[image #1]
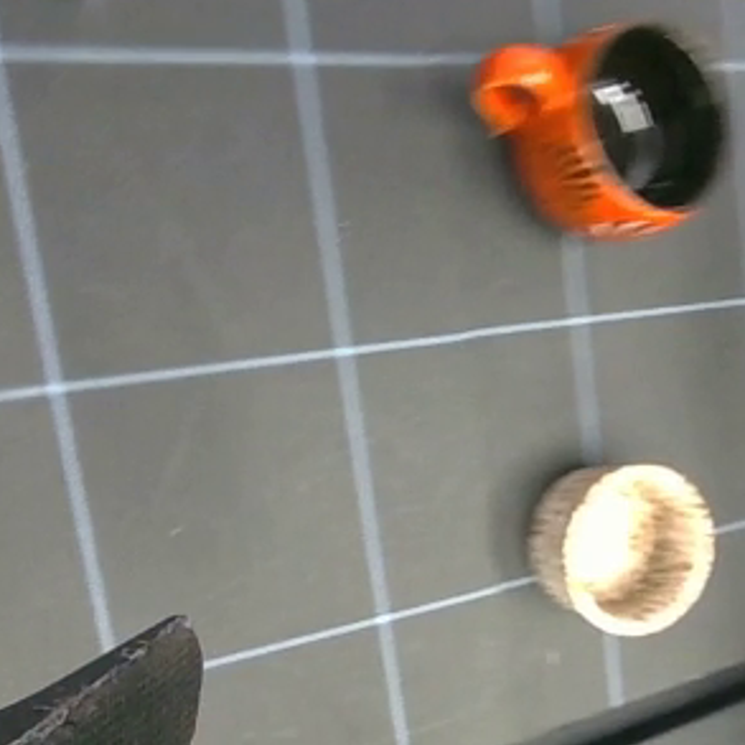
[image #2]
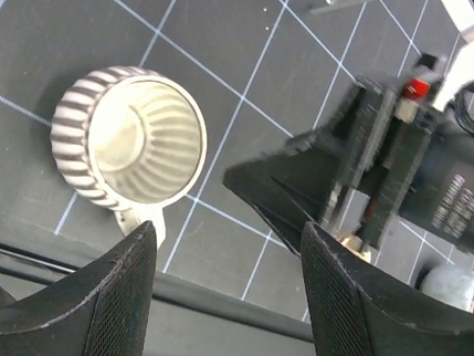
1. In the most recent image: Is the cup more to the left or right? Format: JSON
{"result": "left"}
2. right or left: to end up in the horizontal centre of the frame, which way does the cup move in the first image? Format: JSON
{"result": "left"}
